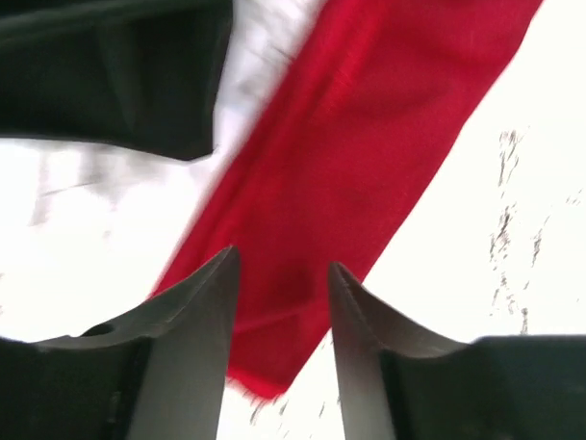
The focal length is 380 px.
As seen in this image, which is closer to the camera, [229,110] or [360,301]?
[360,301]

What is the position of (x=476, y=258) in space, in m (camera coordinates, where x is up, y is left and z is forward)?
(-0.021, -0.098, 0.199)

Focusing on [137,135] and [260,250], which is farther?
[260,250]

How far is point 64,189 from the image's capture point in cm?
18.8

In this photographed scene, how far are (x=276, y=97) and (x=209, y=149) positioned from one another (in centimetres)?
5.7

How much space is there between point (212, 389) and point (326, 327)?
0.296 ft

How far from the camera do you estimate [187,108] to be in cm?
11.5

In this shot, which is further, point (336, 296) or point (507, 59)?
point (507, 59)

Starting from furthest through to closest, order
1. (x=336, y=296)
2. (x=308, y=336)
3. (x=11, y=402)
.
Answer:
(x=308, y=336), (x=336, y=296), (x=11, y=402)

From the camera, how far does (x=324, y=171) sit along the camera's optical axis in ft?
0.573

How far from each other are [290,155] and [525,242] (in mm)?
133

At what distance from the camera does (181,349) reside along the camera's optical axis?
82 mm

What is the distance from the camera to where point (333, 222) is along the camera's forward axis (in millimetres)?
180

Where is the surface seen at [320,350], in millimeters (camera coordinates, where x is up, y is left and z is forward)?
(-73, -16, 210)

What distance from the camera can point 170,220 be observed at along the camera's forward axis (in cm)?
19.2

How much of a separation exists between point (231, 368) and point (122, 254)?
0.081 metres

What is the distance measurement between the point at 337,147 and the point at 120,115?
0.312ft

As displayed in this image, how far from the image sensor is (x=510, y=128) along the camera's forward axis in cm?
18.4

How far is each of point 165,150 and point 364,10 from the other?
0.101 meters

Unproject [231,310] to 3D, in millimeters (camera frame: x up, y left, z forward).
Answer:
(-35, 24, 144)

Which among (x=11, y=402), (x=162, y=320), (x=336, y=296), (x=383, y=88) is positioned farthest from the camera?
(x=383, y=88)

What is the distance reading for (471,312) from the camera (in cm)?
20.6

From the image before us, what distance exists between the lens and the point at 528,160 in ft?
0.616
